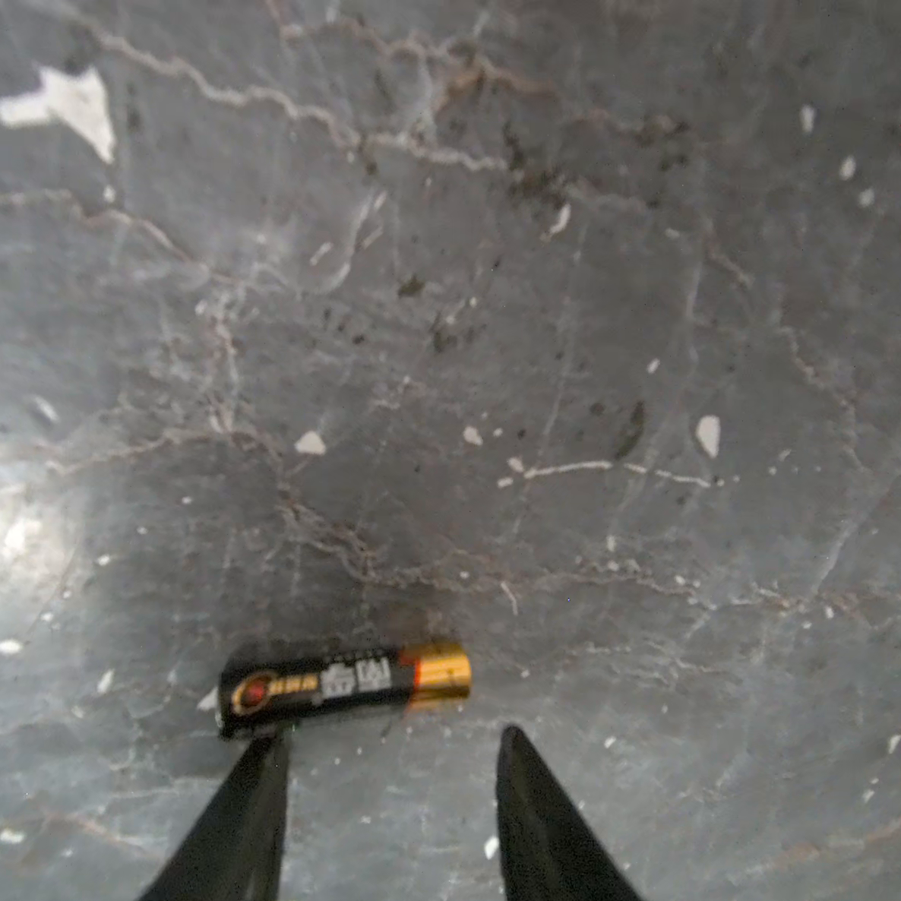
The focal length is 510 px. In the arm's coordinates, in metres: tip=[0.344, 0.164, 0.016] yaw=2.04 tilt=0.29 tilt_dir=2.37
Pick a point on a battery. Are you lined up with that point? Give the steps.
Battery: at (270, 694)
Where the gripper would land: (379, 715)
Error right in the picture: about -0.020 m
Error up in the picture: about 0.014 m
Picture right, in the arm's axes = (cos(yaw), sin(yaw)) = (cos(2.04), sin(2.04)) = (-0.452, 0.892)
Picture up, in the arm's axes = (-sin(yaw), cos(yaw)) = (-0.892, -0.452)
Move = error right * picture right + error up * picture up = -0.020 * (-0.452, 0.892) + 0.014 * (-0.892, -0.452) = (-0.003, -0.024) m
New position = tip + move = (0.344, 0.164) + (-0.003, -0.024) = (0.341, 0.140) m
Distance to move = sqrt((-0.003)^2 + (-0.024)^2) = 0.024 m
Lined up (within 0.02 m)? 0.024 >= 0.02, so no
